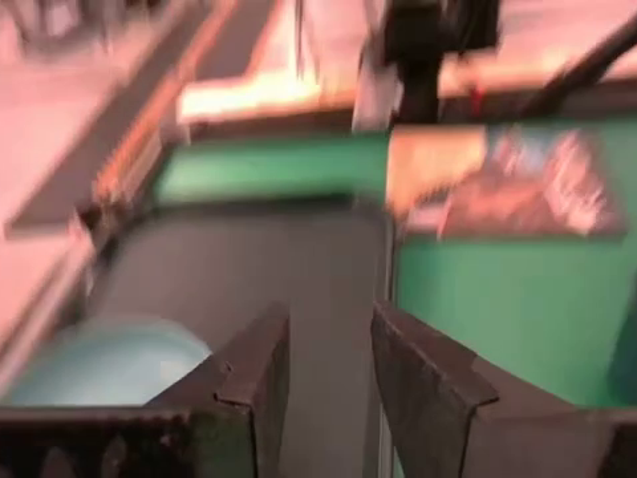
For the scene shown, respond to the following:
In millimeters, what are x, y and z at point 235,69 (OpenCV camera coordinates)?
(-477, -968, 2438)

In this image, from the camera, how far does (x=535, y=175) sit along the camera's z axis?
470 mm

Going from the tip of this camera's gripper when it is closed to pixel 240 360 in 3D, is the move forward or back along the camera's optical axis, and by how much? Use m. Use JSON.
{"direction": "back", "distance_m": 0.039}

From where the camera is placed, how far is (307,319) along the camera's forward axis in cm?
41.3

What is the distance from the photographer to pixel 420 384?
0.075 meters

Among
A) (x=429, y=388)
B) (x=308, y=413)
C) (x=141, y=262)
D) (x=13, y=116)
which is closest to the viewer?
(x=429, y=388)

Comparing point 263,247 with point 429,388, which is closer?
point 429,388

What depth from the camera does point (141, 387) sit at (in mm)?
390

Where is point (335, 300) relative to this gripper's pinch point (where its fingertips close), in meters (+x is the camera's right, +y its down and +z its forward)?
(0.012, 0.040, 0.311)

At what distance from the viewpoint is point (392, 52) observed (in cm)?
48.6

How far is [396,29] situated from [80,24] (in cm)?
426.9

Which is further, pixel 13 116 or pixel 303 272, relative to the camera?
pixel 13 116

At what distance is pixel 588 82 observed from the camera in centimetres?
50.4

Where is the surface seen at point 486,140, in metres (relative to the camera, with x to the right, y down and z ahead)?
(0.198, -0.117, 0.521)

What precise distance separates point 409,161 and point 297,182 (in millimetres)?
138

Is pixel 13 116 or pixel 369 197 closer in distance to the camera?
pixel 369 197

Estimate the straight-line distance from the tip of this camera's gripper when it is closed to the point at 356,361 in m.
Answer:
0.282

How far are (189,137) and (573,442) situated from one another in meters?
0.678

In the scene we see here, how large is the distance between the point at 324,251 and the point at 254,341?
384mm

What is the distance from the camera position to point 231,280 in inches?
18.13

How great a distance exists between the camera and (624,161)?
0.468 m

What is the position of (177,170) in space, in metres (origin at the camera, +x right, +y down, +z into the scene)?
(-0.207, -0.100, 0.618)

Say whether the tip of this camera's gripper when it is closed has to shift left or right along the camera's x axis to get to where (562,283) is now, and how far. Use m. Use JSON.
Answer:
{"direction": "right", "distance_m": 0.211}

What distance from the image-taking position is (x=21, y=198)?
2.244 meters

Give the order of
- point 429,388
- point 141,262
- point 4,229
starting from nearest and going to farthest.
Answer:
point 429,388, point 141,262, point 4,229

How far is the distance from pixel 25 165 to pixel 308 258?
2686mm

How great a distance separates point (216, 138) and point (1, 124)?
10.305 ft
